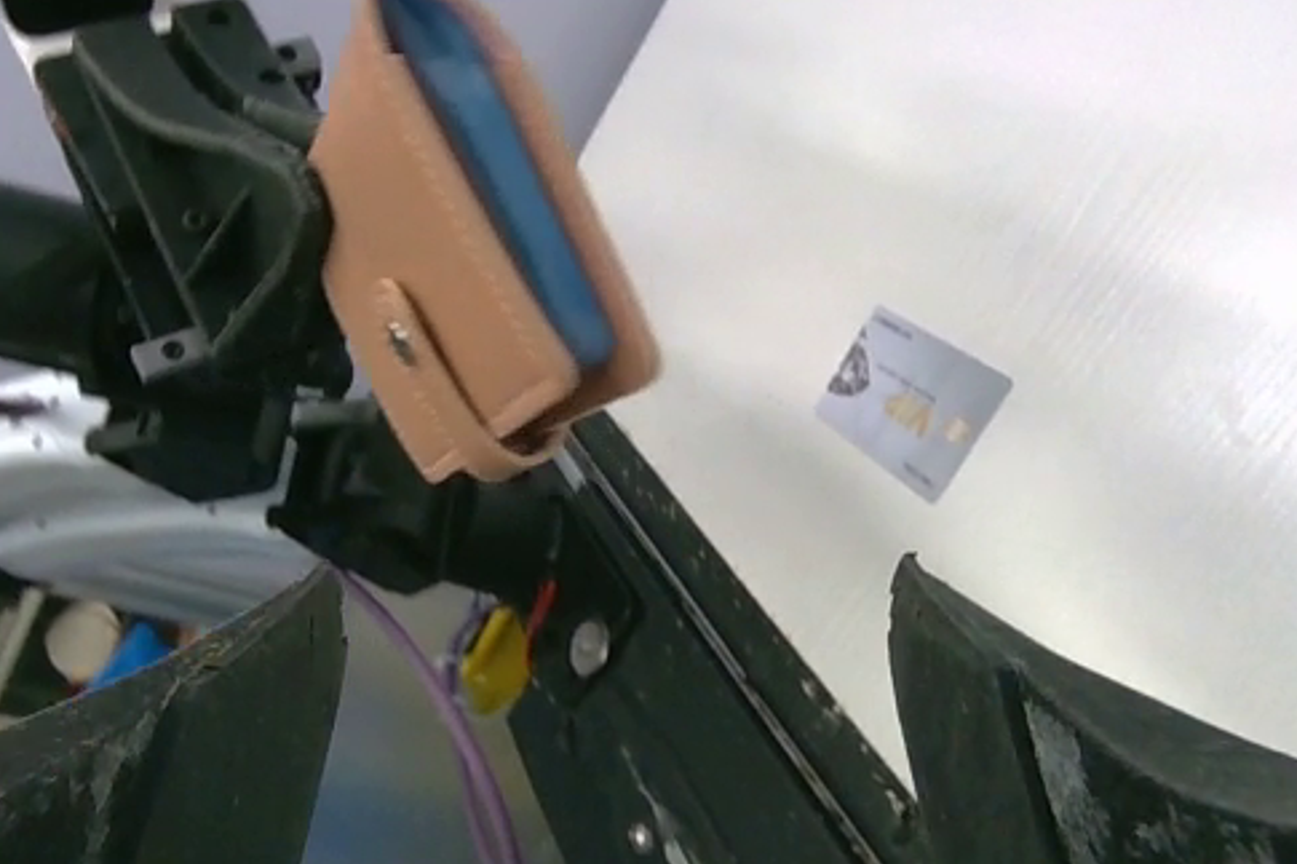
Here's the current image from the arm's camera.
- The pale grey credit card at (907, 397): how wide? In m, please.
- Maybe 0.053 metres.
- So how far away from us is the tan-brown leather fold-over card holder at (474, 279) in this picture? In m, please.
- About 0.172 metres.
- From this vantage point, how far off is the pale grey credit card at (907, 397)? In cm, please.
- Somewhere near 41.4 centimetres.
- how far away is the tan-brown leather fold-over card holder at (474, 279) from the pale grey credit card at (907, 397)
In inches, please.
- About 10.8 inches, straight-line.
